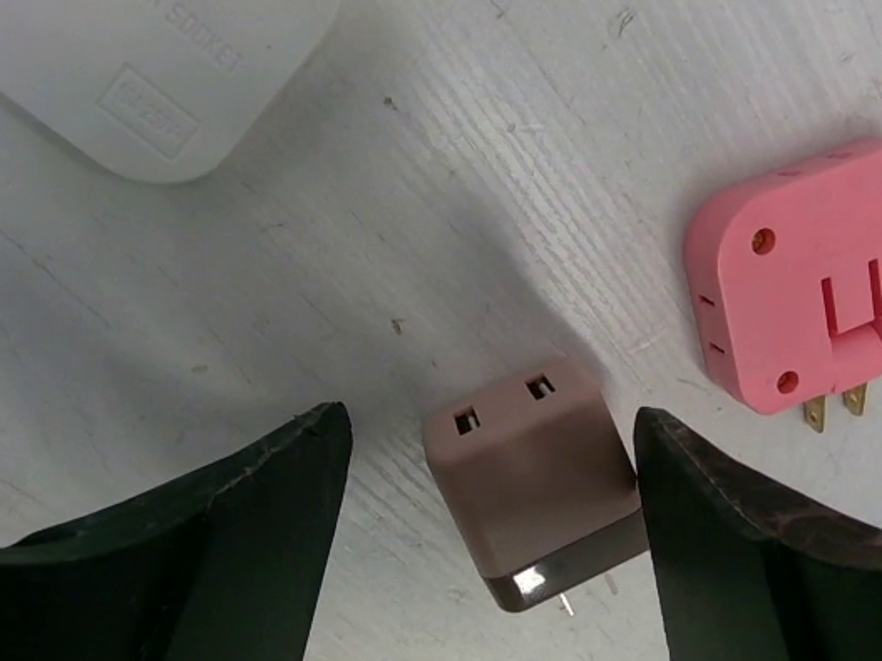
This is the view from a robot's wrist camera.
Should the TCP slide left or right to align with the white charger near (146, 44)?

left

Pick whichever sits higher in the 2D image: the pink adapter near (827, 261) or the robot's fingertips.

the pink adapter near (827, 261)

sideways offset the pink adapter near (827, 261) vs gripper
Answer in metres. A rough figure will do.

0.08 right

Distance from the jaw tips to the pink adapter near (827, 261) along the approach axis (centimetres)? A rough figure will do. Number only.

3

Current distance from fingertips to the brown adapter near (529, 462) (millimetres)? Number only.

18

